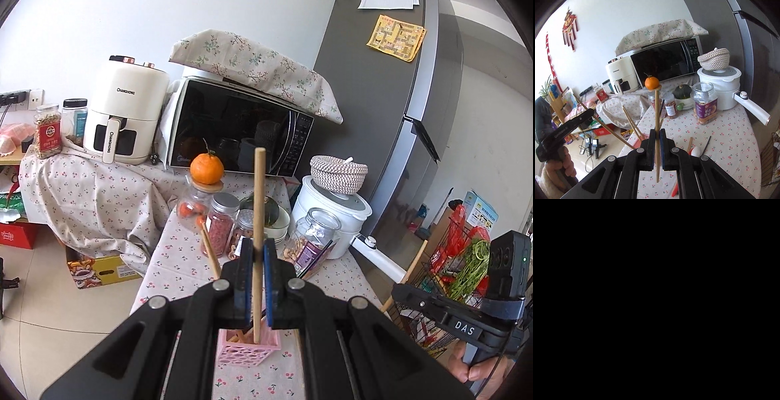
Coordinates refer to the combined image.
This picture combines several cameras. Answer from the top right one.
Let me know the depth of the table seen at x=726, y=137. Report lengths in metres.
about 0.284 m

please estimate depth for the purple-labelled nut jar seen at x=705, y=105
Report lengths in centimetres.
about 32.0 cm

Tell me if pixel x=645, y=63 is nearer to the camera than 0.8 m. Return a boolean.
true

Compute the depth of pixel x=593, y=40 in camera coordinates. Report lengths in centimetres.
about 64.8 cm

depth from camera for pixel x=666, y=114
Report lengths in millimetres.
about 511 mm

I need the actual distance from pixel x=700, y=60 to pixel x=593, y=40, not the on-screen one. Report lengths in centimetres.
about 107.7 cm

